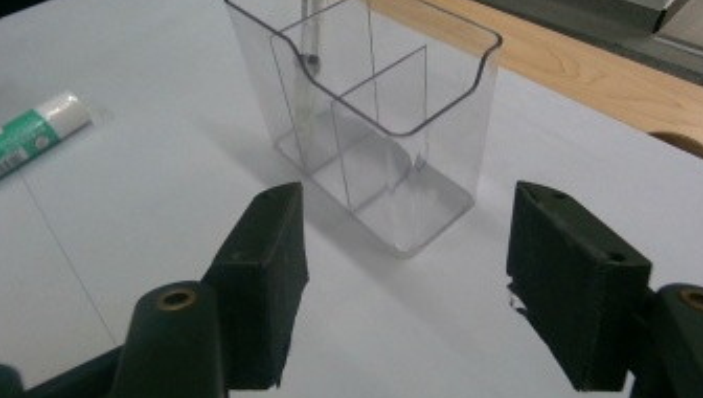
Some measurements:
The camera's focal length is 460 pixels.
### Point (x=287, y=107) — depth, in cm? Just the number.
23.7

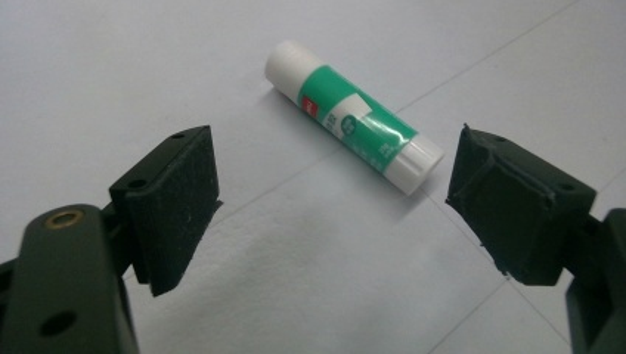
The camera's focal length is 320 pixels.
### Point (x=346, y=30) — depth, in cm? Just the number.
20.1

